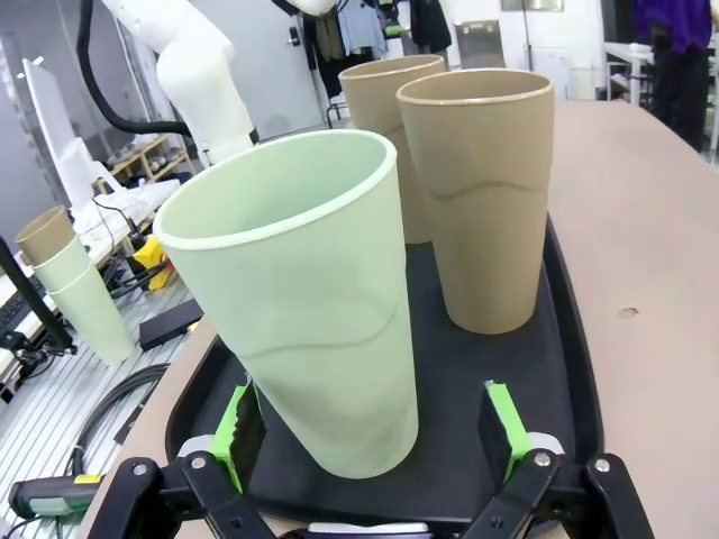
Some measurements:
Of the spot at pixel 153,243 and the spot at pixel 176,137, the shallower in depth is the spot at pixel 153,243.
